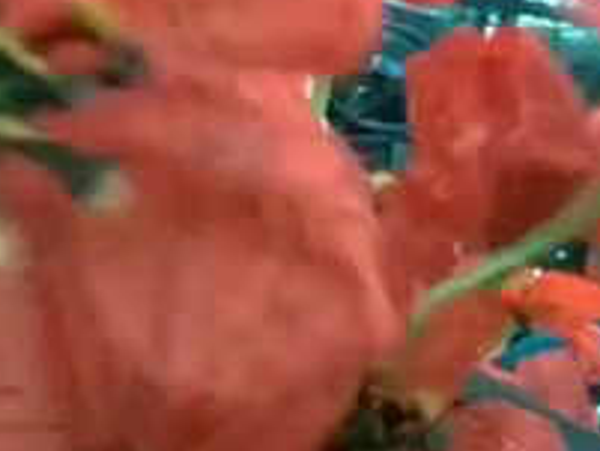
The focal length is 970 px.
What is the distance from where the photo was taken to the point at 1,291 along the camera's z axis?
7.4 cm

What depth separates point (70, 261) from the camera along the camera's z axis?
0.076 meters

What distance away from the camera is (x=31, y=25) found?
7.6 cm

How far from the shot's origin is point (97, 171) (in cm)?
7.7

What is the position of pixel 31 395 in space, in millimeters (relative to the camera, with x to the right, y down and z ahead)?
(-21, 13, 74)

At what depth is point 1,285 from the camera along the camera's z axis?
0.243ft

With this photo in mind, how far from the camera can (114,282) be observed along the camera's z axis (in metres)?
0.077

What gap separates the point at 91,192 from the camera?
0.077 metres

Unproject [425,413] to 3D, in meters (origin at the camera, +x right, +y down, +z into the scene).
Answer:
(0.012, 0.018, 0.095)

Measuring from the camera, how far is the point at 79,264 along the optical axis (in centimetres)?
7.6

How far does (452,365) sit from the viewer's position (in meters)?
0.099
